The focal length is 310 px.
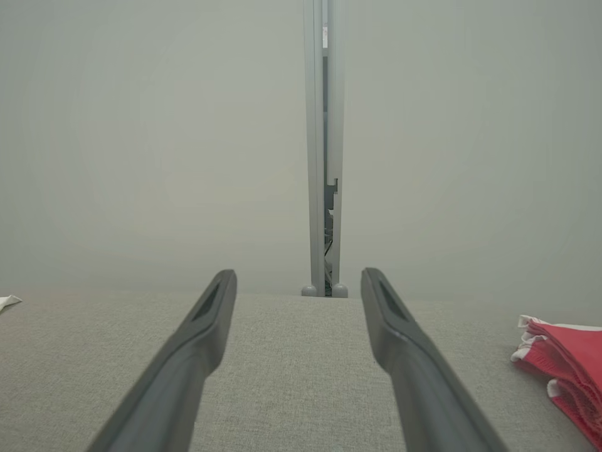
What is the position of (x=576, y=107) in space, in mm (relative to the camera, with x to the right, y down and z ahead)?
(523, -224, 579)

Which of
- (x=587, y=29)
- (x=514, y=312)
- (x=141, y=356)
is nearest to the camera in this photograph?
(x=141, y=356)

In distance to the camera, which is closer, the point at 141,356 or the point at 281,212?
the point at 141,356

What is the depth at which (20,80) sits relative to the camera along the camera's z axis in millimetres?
640

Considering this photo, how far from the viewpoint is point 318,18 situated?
0.579 meters

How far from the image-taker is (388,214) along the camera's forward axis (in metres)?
0.685

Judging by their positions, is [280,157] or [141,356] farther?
[280,157]

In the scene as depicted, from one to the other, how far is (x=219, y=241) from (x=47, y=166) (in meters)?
0.445

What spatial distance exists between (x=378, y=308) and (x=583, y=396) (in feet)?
0.907

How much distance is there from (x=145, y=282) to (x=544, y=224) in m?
0.933

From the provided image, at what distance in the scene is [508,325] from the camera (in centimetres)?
38.7

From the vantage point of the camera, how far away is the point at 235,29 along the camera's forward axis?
591 mm

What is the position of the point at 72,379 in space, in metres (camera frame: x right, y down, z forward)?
(-0.227, 0.153, 0.296)

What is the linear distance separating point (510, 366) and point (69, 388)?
17.12 inches

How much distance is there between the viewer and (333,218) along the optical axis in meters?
0.705

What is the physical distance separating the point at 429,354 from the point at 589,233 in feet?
2.661

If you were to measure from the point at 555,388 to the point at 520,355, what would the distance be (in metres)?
0.038

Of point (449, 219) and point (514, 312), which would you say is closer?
point (514, 312)

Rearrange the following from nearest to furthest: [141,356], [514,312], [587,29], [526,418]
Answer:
1. [526,418]
2. [141,356]
3. [514,312]
4. [587,29]

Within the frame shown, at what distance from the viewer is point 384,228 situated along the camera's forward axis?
69.7 centimetres

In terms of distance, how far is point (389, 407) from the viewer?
265mm

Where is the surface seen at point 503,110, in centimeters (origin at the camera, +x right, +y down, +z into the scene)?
(38.9, -22.3, 59.6)

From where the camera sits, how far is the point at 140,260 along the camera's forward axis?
763mm
